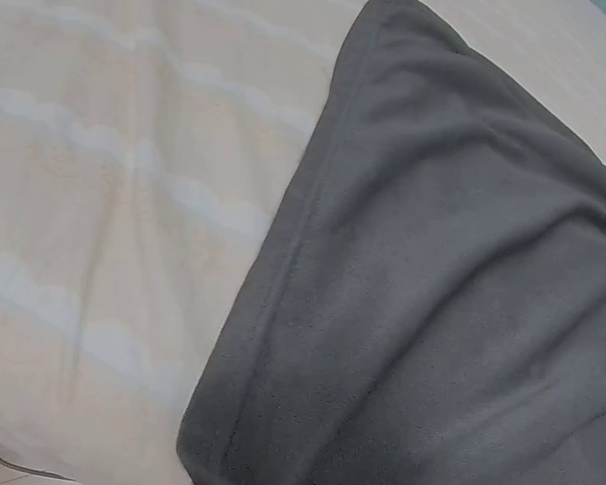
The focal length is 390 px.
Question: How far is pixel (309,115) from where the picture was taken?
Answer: about 21.9cm

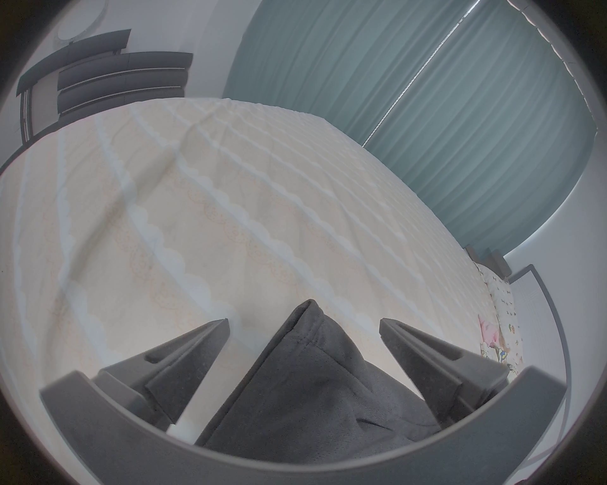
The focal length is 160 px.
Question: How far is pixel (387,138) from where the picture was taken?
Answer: about 104.5cm

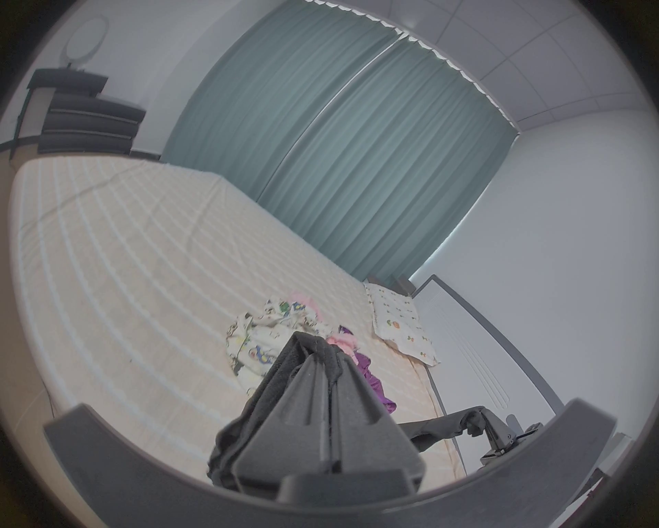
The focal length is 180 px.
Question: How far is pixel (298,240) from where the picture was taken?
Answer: about 129.1cm

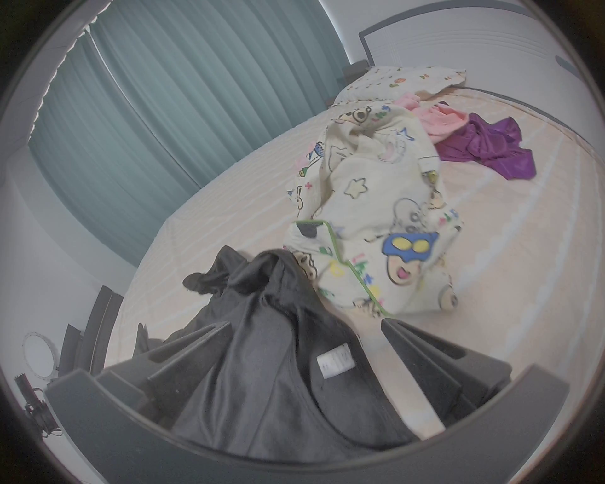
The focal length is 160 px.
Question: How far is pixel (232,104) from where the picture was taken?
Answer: about 97.9cm

